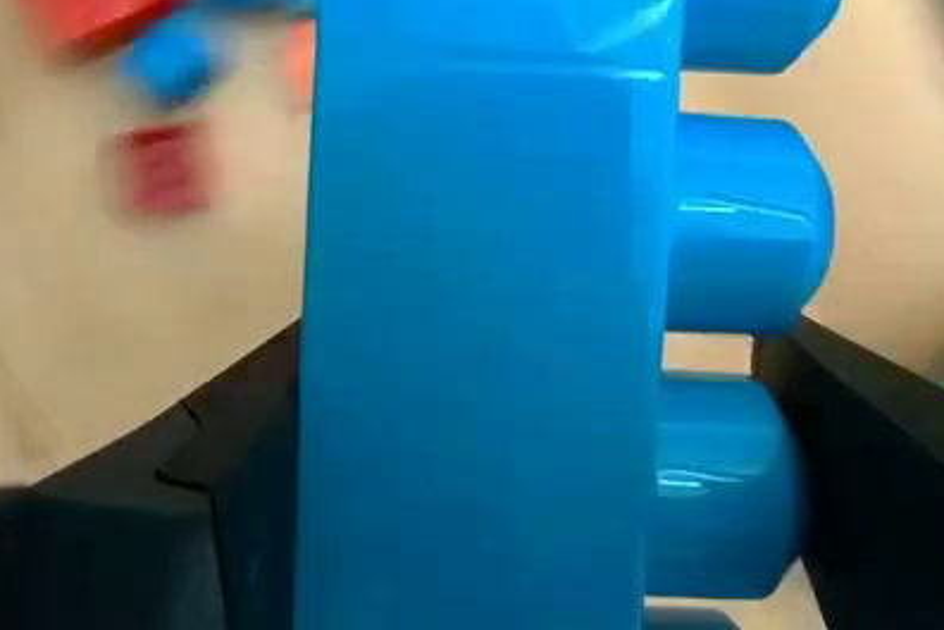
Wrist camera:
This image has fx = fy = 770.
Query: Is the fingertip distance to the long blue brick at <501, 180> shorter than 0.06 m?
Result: Yes
